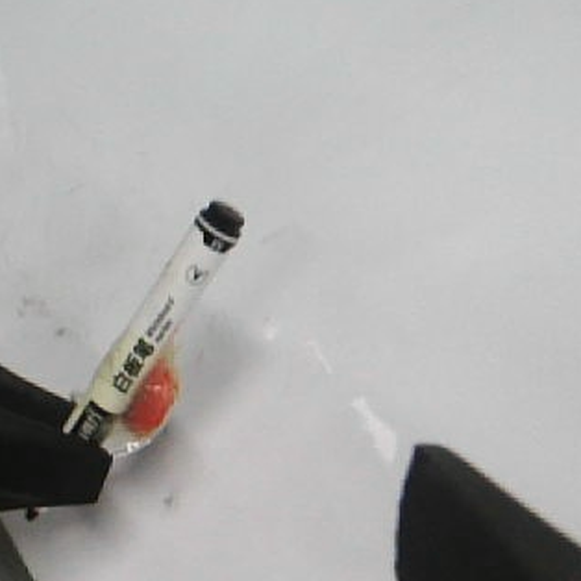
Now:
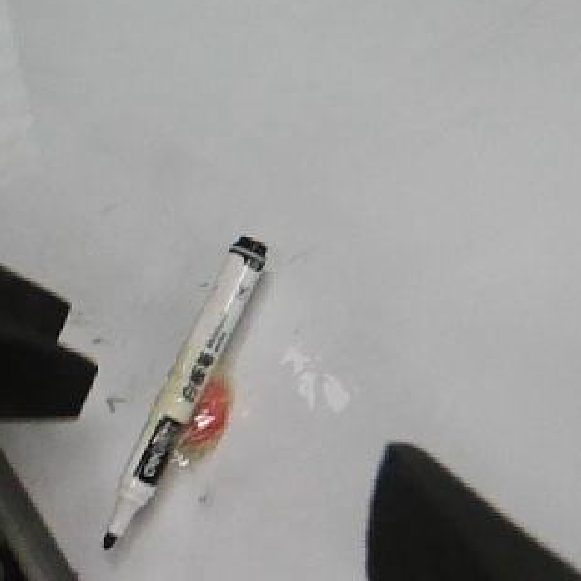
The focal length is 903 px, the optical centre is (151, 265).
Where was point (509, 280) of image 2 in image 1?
[489, 262]
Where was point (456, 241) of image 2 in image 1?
[433, 222]
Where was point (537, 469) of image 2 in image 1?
[520, 462]
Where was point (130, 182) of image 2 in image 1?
[95, 165]
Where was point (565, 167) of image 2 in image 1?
[547, 142]
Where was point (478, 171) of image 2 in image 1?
[456, 147]
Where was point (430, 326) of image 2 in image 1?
[406, 312]
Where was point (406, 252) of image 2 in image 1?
[381, 234]
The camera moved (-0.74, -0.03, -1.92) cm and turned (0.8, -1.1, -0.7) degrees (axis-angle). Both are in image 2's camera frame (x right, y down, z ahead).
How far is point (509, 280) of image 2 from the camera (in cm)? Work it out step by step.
Same point in image 1: (489, 262)
Lens distortion: small
Without the rotation = (489, 262) rotated by (-0.8, 1.1, 0.7) degrees = (509, 279)
Disparity in y = 279 − 280 = -1 px, too small to triangulate
Estimated depth ≈ 30.8 cm
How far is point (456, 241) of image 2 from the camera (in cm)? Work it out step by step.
Same point in image 1: (433, 222)
Lens distortion: small
Without the rotation = (433, 222) rotated by (-0.8, 1.1, 0.7) degrees = (452, 238)
Disparity in x = 452 − 456 = -4 px, too small to triangulate
Estimated depth ≈ 32.6 cm
